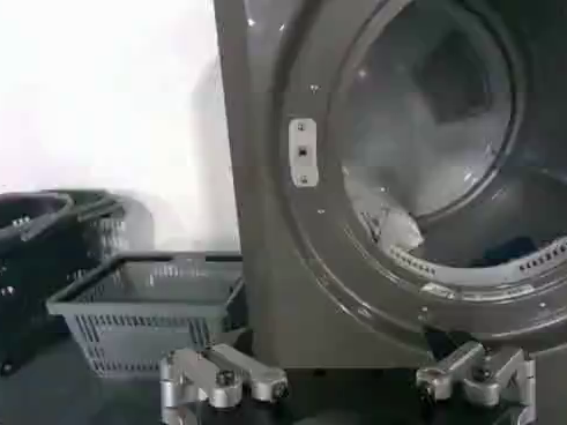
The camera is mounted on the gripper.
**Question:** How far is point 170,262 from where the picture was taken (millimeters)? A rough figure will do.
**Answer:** 672 mm

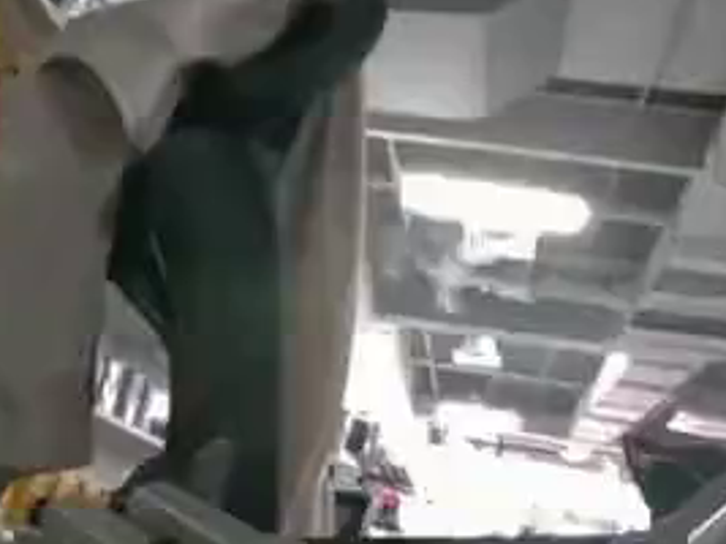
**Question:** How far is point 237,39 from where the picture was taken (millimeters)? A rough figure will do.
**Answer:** 420 mm

